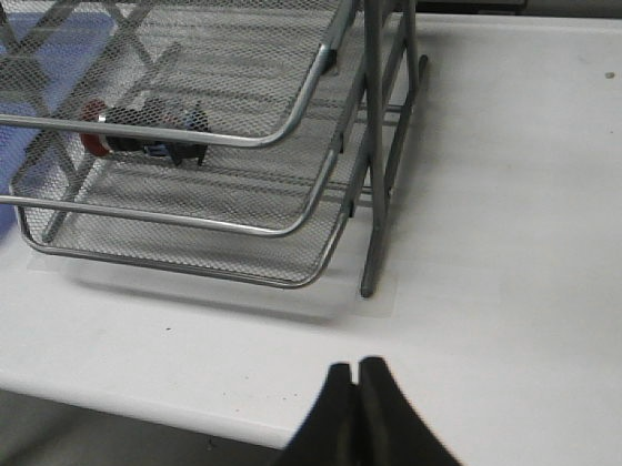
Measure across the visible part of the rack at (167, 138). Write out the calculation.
True span ≈ 30.3 cm
Edges: (24, 148), (401, 148)
Span in pixels = 401 - 24 = 377 px
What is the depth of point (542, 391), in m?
0.358
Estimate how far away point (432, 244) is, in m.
0.433
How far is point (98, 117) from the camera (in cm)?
32.4
